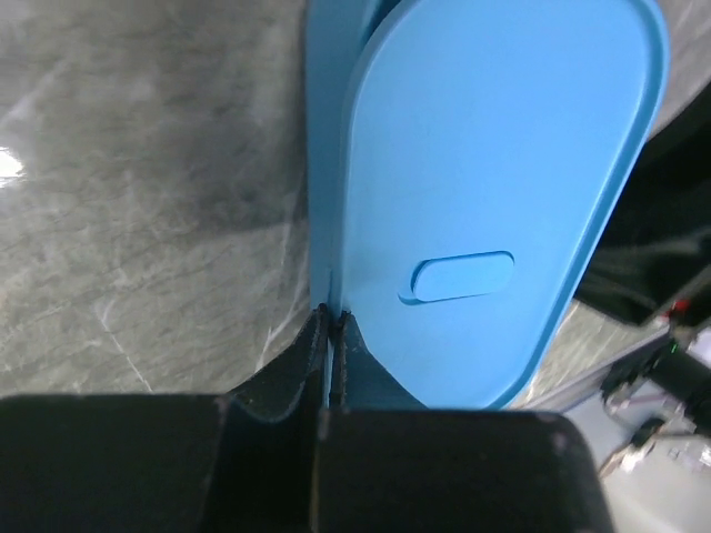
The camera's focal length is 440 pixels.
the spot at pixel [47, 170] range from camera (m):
0.128
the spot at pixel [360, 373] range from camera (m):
0.091
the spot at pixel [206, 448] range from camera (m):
0.032
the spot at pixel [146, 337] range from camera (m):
0.177
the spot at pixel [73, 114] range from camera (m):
0.124
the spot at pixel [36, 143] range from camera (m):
0.123
